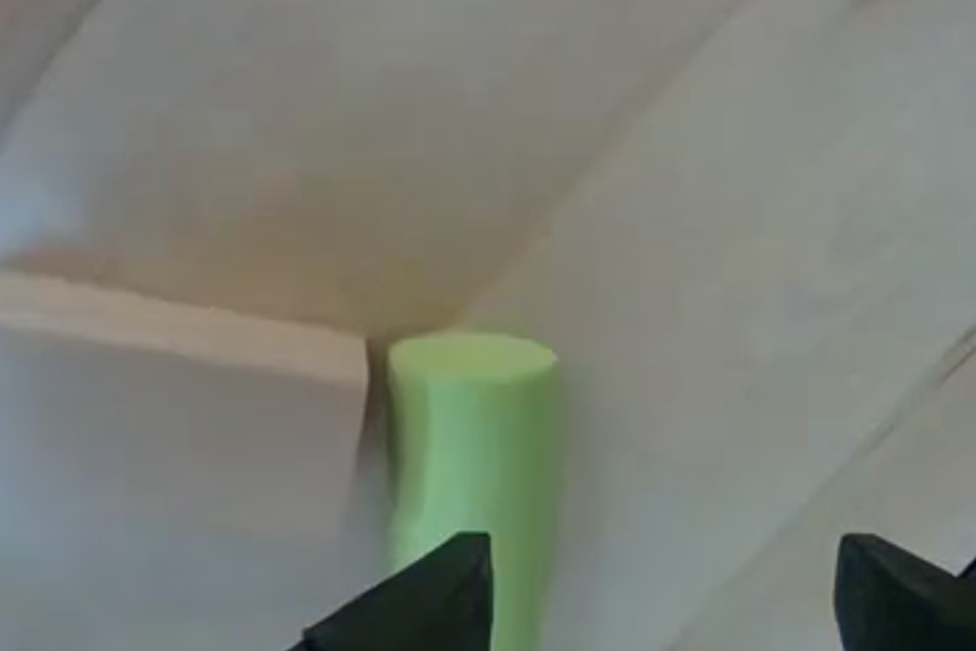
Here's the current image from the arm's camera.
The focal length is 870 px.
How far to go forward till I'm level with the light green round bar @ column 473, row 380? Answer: About 40mm along the axis.
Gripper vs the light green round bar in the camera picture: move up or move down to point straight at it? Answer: Up.
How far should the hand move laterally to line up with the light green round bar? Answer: Roughly 31mm to the left.
